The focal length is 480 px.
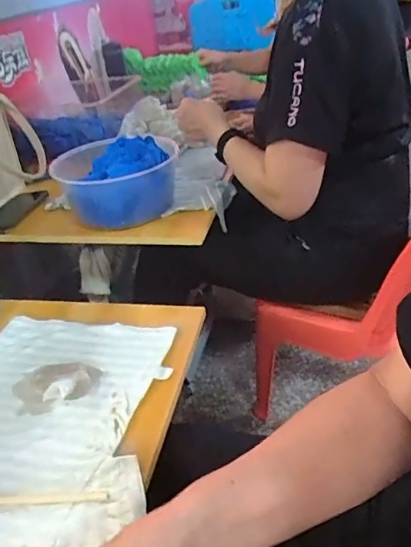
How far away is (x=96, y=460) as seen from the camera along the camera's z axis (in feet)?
1.63

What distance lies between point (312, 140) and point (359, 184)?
5.57 inches

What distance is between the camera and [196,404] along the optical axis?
1.19m

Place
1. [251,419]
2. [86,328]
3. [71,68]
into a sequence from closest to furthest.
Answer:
[86,328]
[251,419]
[71,68]

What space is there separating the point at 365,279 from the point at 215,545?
2.249ft

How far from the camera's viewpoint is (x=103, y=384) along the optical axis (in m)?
0.59

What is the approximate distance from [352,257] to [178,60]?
49.83 inches

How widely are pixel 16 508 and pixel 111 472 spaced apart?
0.09 m

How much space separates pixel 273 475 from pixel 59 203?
2.449ft

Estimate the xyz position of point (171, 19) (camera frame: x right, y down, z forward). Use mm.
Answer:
(-171, -1271, 2413)

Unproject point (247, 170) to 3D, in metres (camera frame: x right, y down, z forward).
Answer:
(0.068, -0.165, 0.776)

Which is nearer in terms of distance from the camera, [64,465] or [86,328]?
[64,465]

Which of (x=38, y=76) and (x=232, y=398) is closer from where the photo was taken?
(x=232, y=398)

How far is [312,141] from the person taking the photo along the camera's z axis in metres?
0.74

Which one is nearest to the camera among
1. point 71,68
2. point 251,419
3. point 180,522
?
point 180,522

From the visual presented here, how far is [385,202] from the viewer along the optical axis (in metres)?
0.85

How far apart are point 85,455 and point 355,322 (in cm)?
53.6

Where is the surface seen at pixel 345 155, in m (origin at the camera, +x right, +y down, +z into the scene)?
(0.228, -0.193, 0.784)

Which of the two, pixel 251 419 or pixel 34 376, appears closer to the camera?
pixel 34 376

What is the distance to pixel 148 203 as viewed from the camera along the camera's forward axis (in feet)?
2.83

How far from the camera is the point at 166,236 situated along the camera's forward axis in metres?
0.81

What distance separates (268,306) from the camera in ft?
3.10

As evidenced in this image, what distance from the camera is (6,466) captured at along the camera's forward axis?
0.50 meters
